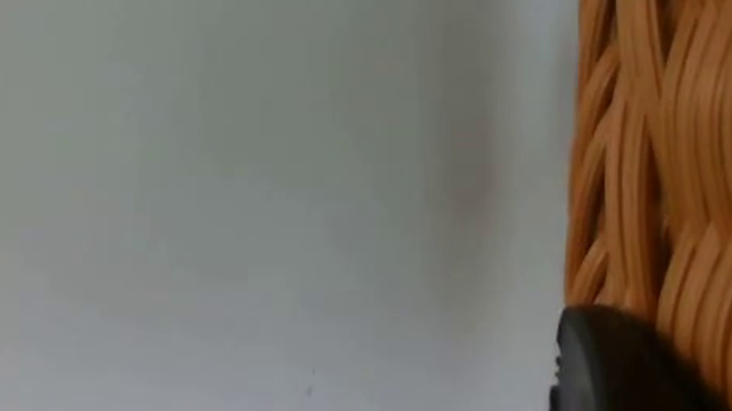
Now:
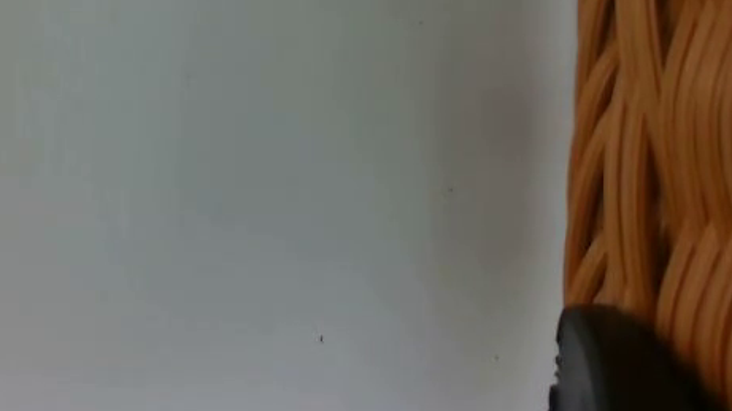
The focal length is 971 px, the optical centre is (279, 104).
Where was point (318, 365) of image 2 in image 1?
out of view
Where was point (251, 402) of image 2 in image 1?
out of view
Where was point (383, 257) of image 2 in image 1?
[374, 327]
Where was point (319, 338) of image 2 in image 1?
[313, 407]
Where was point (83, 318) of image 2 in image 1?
[85, 397]
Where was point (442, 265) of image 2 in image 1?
[431, 332]
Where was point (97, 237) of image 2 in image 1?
[98, 319]
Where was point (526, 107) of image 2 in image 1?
[514, 175]
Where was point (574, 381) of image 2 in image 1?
on the gripper
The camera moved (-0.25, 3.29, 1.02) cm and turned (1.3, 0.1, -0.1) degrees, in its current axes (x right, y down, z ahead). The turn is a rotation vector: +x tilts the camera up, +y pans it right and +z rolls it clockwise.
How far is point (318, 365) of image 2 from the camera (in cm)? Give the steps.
Match in image 1: out of view, so can't triangulate
Estimated depth ≈ 30.9 cm
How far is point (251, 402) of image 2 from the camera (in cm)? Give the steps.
Match in image 1: out of view, so can't triangulate
Estimated depth ≈ 30.0 cm
